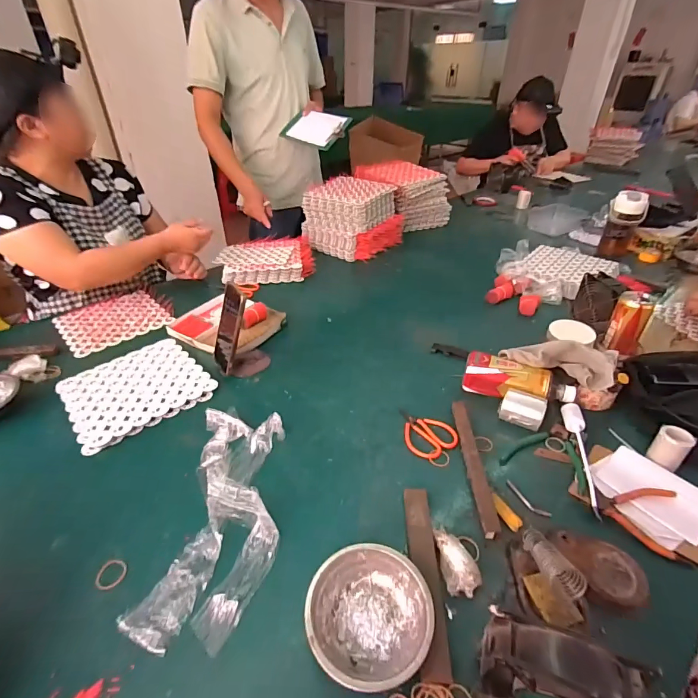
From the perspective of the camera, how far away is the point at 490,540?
0.49 m

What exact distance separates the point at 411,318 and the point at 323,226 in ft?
1.56

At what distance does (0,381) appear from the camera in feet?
2.31

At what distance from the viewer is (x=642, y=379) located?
2.301 feet

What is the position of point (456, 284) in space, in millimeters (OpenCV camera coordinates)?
(304, -183, 1099)

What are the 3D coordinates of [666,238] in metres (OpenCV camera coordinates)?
(0.998, -0.347, 1.221)

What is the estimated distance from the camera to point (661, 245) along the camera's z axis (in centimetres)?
122.0

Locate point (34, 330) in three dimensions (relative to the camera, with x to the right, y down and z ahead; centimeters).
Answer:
(-72.2, -4.2, 89.2)

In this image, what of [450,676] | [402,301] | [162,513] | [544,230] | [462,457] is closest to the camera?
[450,676]

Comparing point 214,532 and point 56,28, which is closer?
point 214,532

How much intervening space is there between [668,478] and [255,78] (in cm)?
150.8

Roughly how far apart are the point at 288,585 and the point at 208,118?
1341 mm

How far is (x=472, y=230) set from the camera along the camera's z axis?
58.14 inches

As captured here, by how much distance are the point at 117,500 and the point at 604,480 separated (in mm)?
694

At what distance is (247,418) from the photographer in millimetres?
653

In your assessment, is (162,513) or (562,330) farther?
(562,330)

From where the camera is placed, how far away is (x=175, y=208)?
2.20 meters

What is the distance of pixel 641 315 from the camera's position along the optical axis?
72.8 cm

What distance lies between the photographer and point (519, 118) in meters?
2.20

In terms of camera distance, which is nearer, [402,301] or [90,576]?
[90,576]

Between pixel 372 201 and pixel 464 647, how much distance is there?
106.9 cm

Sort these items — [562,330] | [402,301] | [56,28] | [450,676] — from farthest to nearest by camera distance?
1. [56,28]
2. [402,301]
3. [562,330]
4. [450,676]

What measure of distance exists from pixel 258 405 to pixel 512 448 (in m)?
0.43
